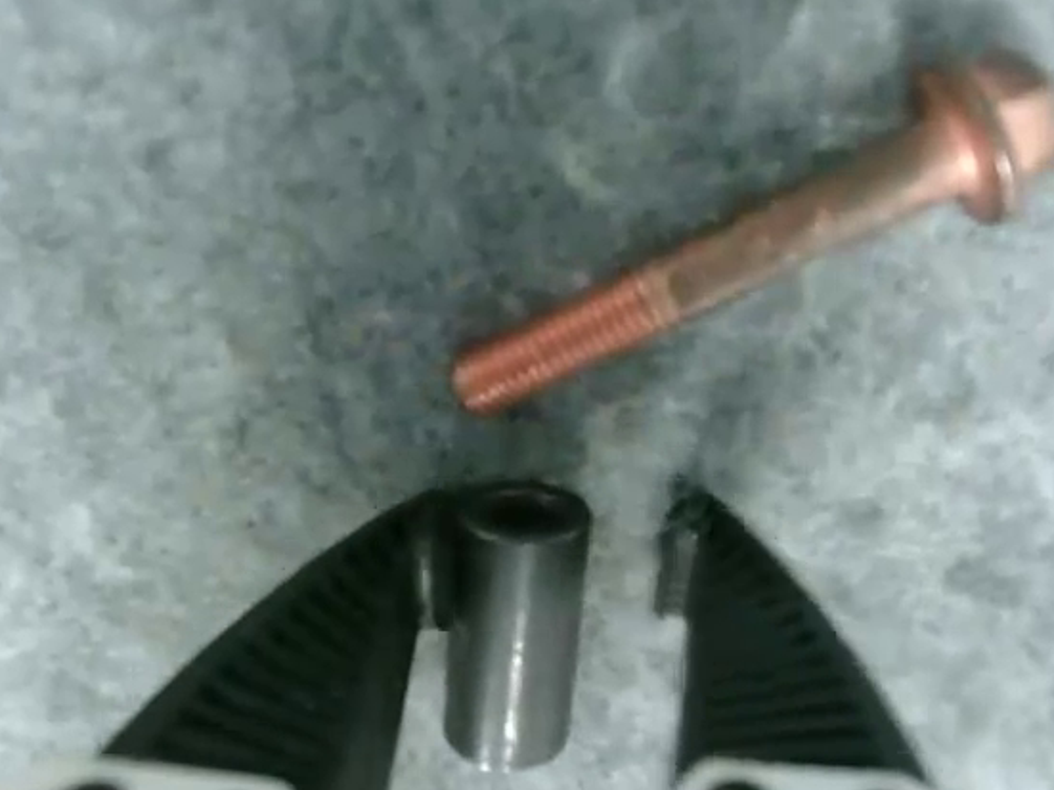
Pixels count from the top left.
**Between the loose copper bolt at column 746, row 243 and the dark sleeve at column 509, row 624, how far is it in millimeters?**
54mm

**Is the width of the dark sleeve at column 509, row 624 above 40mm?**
no

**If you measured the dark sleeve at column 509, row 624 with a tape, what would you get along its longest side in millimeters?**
37mm

